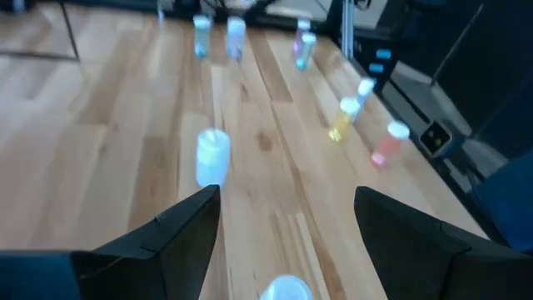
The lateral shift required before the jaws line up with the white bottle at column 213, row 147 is 63 millimetres left.
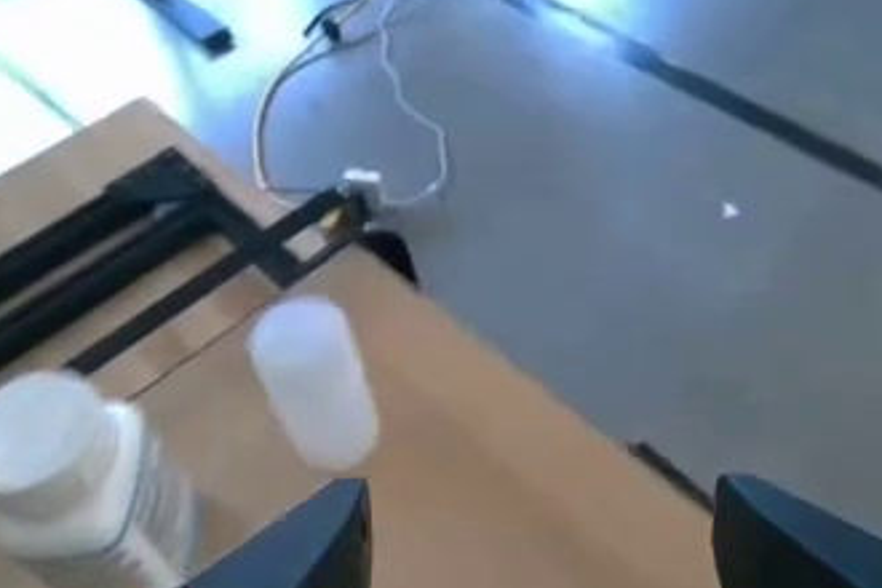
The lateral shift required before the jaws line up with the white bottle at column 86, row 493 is 117 millimetres left.
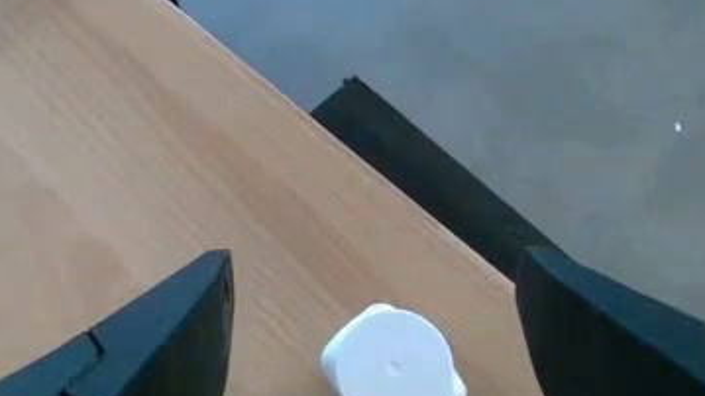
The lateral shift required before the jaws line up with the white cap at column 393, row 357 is 12 millimetres right.
